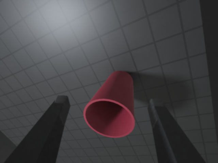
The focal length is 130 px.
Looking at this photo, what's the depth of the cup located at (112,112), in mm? Approx. 245 millimeters
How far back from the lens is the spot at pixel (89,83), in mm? Approx. 306 millimeters
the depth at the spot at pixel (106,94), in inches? Approx. 7.2 inches
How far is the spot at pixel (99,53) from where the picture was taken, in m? Approx. 0.263 meters
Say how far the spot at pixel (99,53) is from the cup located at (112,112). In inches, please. Approx. 4.7 inches
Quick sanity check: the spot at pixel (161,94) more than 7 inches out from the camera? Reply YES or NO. YES
